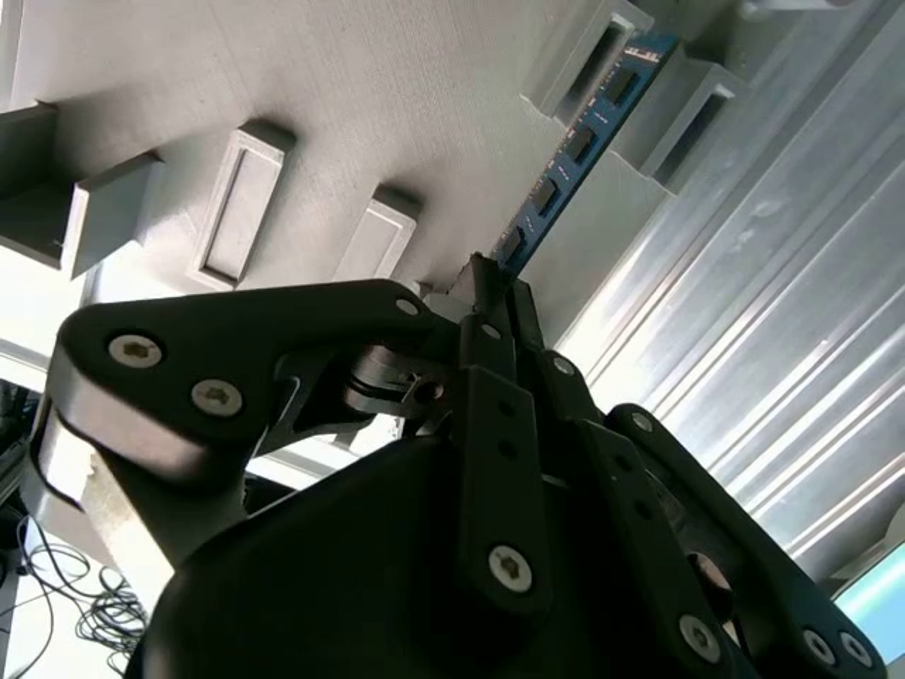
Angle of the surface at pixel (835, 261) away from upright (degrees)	89°
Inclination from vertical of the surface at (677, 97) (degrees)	6°
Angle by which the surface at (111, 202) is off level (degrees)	89°
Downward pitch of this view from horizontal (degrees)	58°
